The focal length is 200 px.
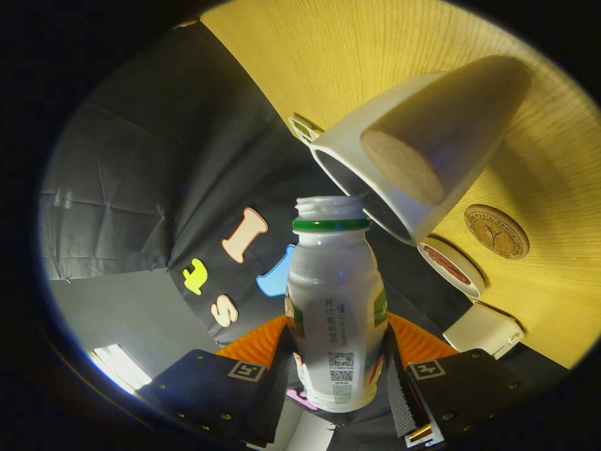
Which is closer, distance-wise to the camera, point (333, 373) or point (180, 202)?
point (333, 373)

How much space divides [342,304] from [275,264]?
0.776m

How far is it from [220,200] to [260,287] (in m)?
0.502

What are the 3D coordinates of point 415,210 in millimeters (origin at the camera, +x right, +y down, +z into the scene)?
(39, -7, 63)

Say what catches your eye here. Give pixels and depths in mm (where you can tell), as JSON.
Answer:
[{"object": "small white disc", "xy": [451, 267]}, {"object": "round cork coaster", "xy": [496, 231], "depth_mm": 137}, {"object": "white block", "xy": [482, 329], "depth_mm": 247}, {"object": "bottle", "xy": [336, 307], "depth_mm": 84}, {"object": "wooden desk", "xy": [573, 251]}, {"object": "cup", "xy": [417, 156]}]

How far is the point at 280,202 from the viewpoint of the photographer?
856 mm

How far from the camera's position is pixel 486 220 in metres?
0.143

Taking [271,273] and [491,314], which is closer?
[491,314]

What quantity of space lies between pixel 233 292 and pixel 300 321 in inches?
36.79

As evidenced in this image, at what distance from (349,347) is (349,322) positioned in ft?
0.060

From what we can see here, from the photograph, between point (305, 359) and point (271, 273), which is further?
point (271, 273)

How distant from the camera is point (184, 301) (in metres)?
1.046

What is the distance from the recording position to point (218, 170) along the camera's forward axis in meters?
0.881

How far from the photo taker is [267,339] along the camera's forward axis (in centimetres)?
9.7

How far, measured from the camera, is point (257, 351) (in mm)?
84

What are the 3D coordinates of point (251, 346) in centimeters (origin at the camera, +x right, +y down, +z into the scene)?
(-2.9, 7.1, 8.8)

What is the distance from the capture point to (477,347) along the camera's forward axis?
0.217 metres

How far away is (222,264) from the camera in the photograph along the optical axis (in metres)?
0.941
